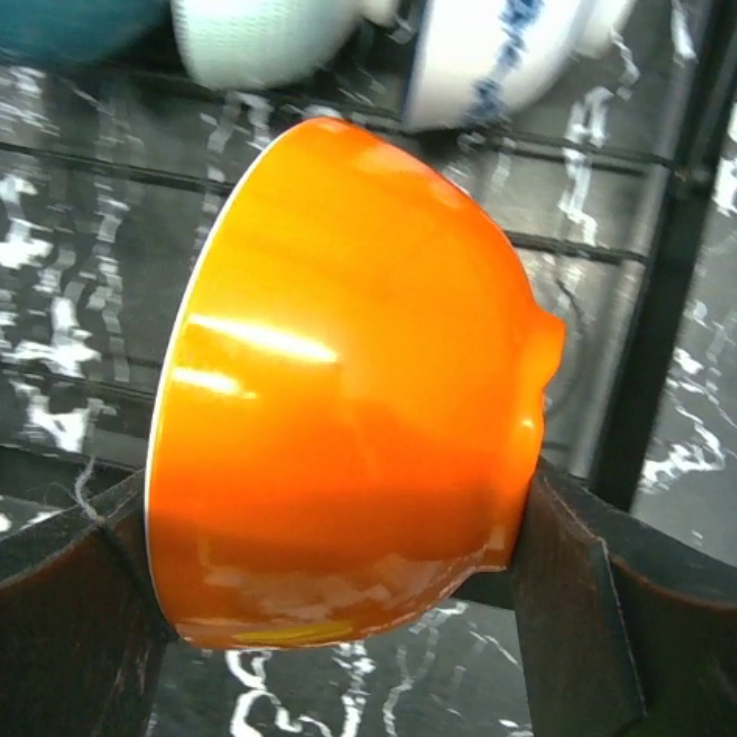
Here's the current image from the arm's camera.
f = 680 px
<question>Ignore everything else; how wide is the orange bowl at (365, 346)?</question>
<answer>about 64 mm</answer>
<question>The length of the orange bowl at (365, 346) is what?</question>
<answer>about 90 mm</answer>
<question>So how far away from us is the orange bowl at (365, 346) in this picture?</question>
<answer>about 102 mm</answer>
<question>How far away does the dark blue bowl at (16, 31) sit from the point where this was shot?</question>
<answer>about 203 mm</answer>
